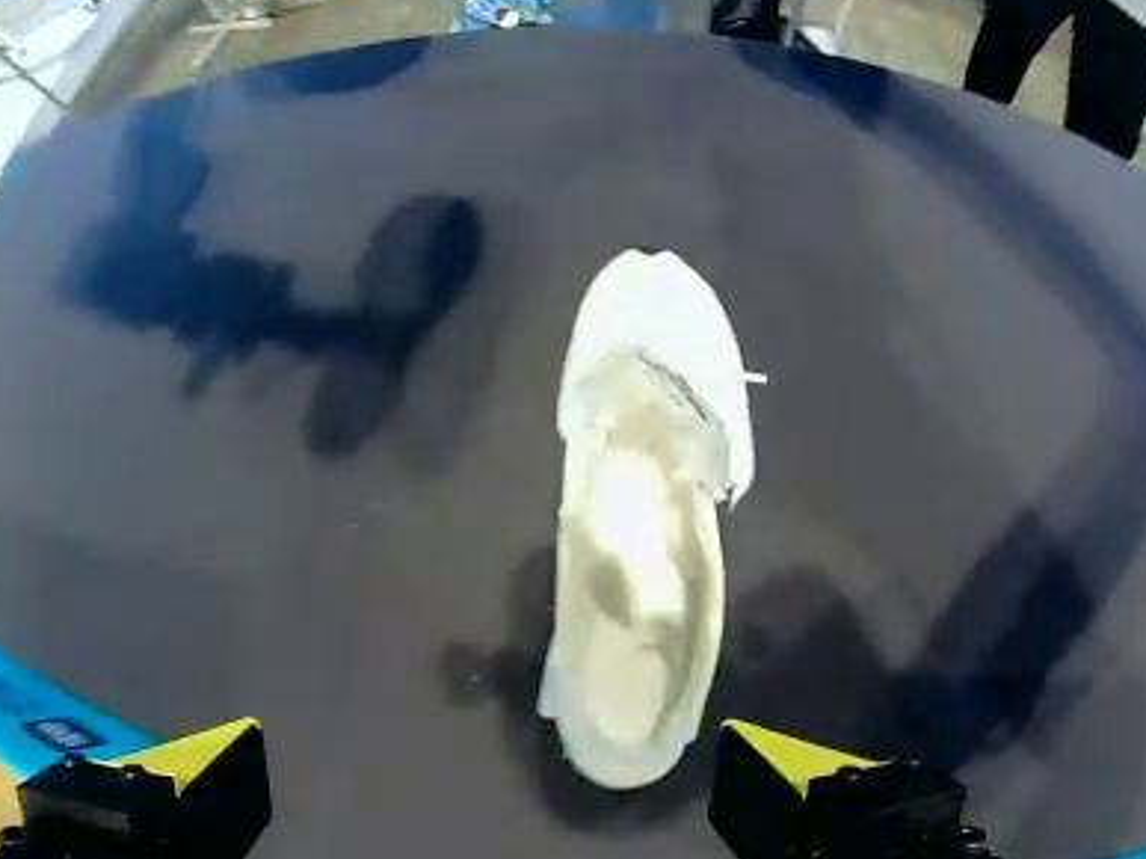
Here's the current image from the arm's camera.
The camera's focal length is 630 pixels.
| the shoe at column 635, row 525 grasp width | 7 cm |
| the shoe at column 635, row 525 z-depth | 26 cm |
